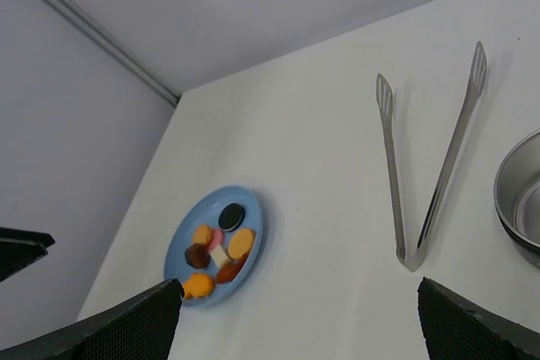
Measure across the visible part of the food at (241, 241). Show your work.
Physical span ≈ 4.4 cm
Opposite edges: (234, 257), (248, 229)
Span in pixels = sqrt((248 - 234)^2 + (257 - 229)^2) = 31 px
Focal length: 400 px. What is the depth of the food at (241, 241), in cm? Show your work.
Depth = focal length * physical span / span in pixels = 400 * 4.4 / 31 = 56.8 cm
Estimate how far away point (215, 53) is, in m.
0.84
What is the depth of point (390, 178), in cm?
47.1
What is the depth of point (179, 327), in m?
0.58
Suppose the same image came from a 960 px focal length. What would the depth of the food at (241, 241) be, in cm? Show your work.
Depth = focal length * physical span / span in pixels = 960 * 4.4 / 31 = 136.3 cm
